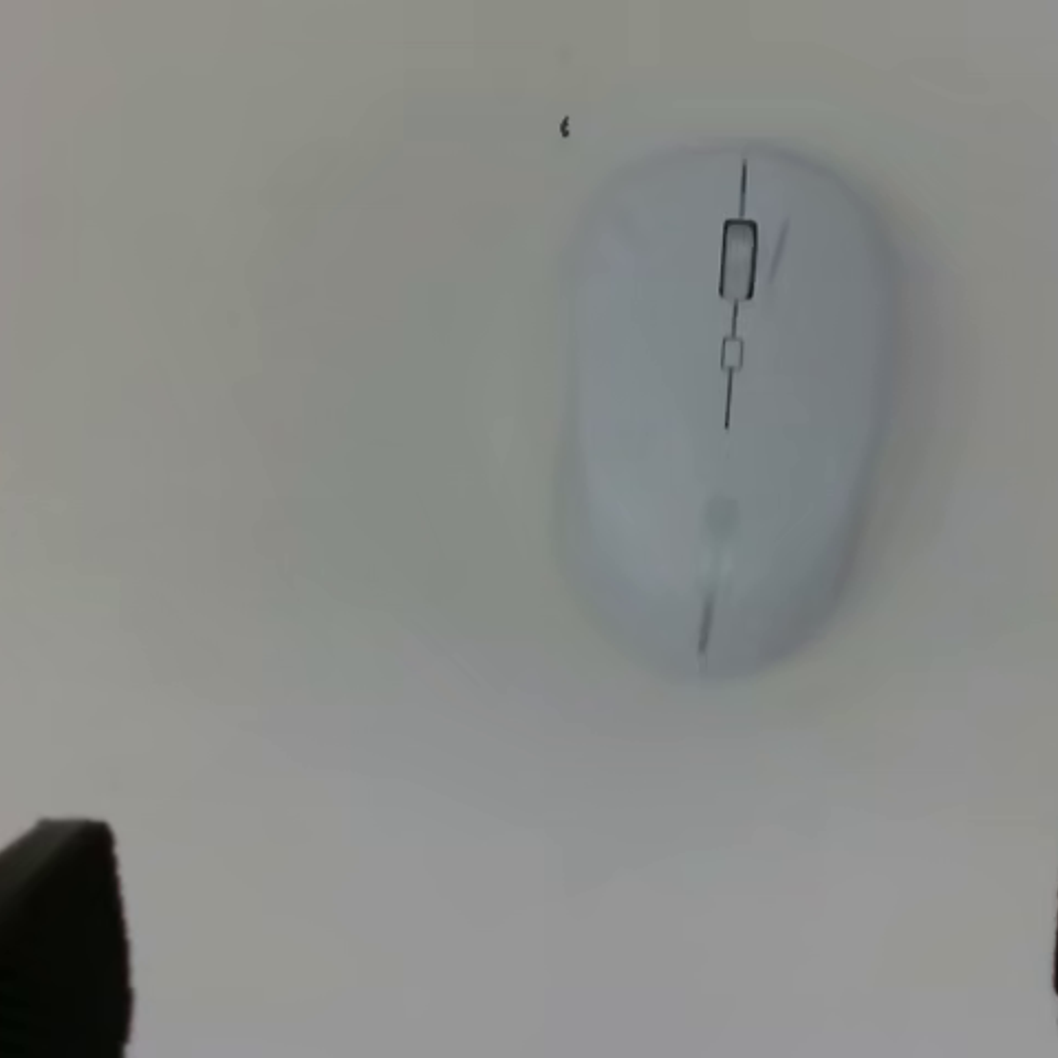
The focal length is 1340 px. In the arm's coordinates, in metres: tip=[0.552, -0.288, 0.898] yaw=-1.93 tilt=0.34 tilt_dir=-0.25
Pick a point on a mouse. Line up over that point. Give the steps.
Mouse: at (721, 397)
Going straight down, the gripper lands at: (565, 629)
Error right in the picture ≈ 0.032 m
Error up in the picture ≈ 0.049 m
Picture right, in the arm's axes = (cos(yaw), sin(yaw)) = (cos(-1.93), sin(-1.93)) = (-0.352, -0.936)
Picture up, in the arm's axes = (-sin(yaw), cos(yaw)) = (0.936, -0.352)
Move = error right · picture right + error up · picture up = 0.032 · (-0.352, -0.936) + 0.049 · (0.936, -0.352) = (0.035, -0.047) m
New position = tip + move = (0.552, -0.288) + (0.035, -0.047) = (0.587, -0.335) m
Length of the move = √(0.035² + (-0.047)²) = 0.059 m
Lined up to begin with (within 0.02 m)? 0.059 ≥ 0.02, so no
